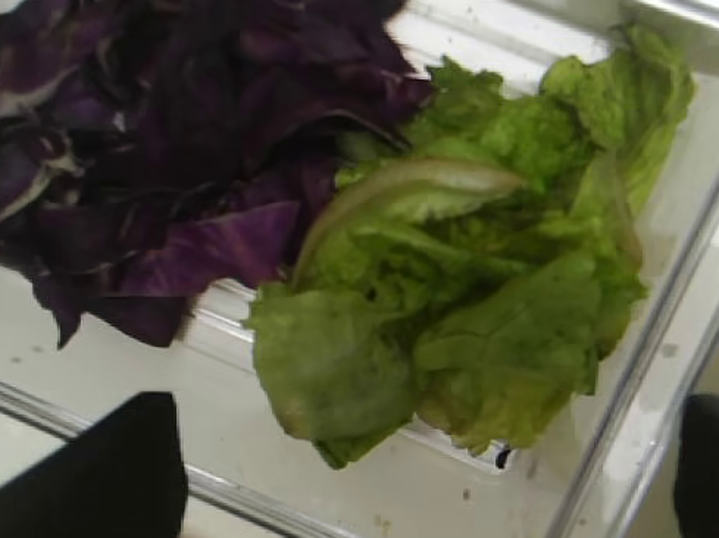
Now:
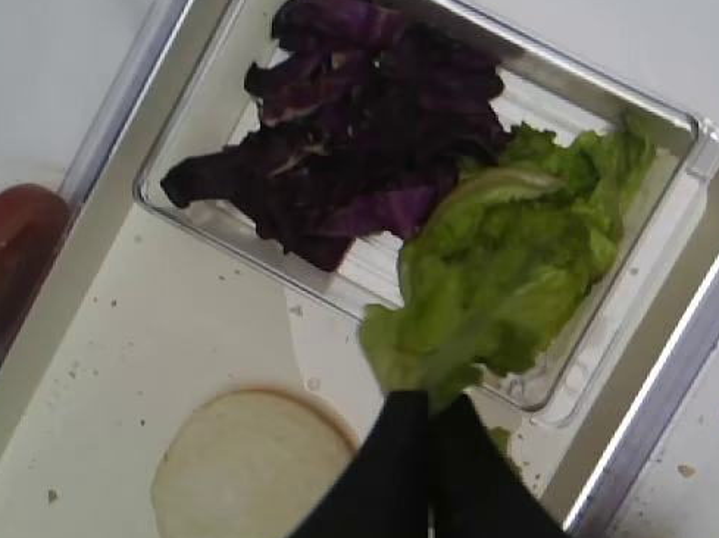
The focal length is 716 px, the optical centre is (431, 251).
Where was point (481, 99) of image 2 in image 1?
[360, 26]
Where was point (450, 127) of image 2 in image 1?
[299, 93]
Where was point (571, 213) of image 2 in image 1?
[540, 237]
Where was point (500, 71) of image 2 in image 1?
out of view
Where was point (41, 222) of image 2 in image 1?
out of view
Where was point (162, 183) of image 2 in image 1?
out of view
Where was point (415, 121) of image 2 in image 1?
[235, 89]
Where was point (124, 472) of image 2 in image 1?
out of view
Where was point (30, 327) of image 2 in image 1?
out of view
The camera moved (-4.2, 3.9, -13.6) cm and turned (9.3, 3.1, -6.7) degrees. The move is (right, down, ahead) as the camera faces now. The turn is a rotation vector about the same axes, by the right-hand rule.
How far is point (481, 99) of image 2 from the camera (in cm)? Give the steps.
Same point in image 1: (360, 26)
Lens distortion: small
With the camera's turn undone = (360, 26) rotated by (-9.3, -3.1, 6.7) degrees = (343, 139)
Shift in x = 343 - 481 = -138 px
Pixels from centre = 343 - 431 = -88 px
Depth = (focal length × move right - pixels from centre × move ahead) / shift = (716 × (-4.2) - (-88) × (-13.6)) / (-138) = (-3007.2 - 1196.8) / (-138) = -4204 / (-138) = 30.5 cm
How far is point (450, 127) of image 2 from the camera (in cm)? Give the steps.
Same point in image 1: (299, 93)
Lens distortion: small
With the camera's turn undone = (299, 93) rotated by (-9.3, -3.1, 6.7) degrees = (275, 194)
Shift in x = 275 - 450 = -175 px
Pixels from centre = 275 - 431 = -156 px
Depth = (focal length × move right - pixels from centre × move ahead) / shift = (716 × (-4.2) - (-156) × (-13.6)) / (-175) = (-3007.2 - 2121.6) / (-175) = -5128.8 / (-175) = 29.3 cm
